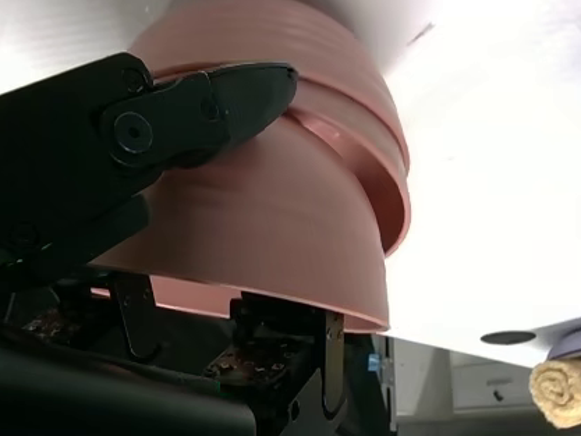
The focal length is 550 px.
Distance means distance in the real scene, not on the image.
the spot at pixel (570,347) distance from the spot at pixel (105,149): 0.57 meters
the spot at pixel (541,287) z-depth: 0.47 meters
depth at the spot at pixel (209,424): 0.07 meters
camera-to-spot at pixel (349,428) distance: 0.94 meters
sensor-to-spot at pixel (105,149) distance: 0.09 meters
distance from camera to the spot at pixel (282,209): 0.13 meters
